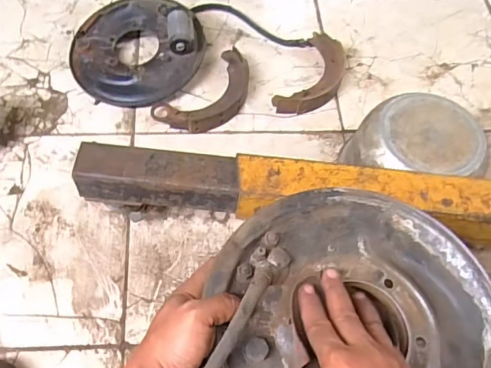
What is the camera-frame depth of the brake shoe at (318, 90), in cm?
93.8
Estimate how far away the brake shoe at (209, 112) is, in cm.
91.3
